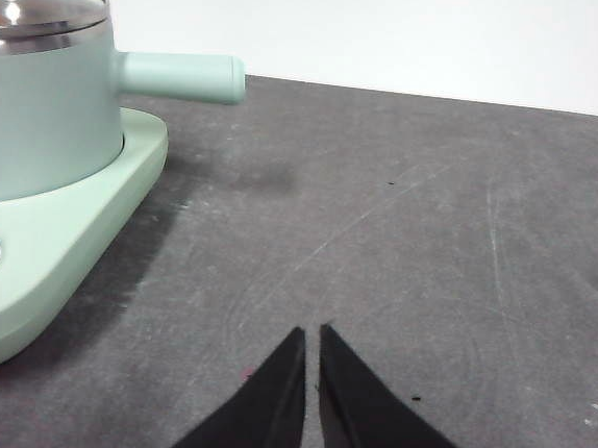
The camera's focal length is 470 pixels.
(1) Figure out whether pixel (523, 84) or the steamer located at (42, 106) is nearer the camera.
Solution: The steamer located at (42, 106).
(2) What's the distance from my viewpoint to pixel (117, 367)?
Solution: ~250 millimeters.
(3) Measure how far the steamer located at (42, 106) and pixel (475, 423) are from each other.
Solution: ~283 millimeters.
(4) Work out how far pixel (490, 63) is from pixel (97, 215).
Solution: ~590 millimeters.
